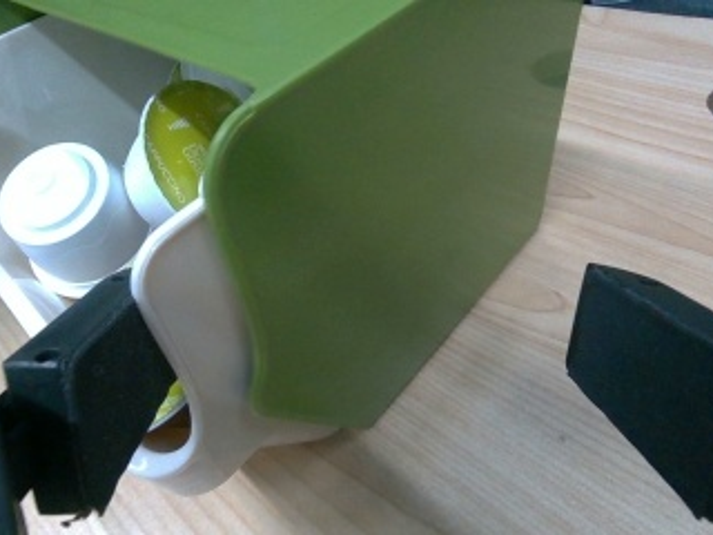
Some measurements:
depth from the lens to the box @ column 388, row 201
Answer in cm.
11.4 cm
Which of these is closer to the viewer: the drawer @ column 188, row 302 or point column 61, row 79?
the drawer @ column 188, row 302
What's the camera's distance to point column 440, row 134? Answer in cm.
11.9 cm
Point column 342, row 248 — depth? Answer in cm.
10.8 cm
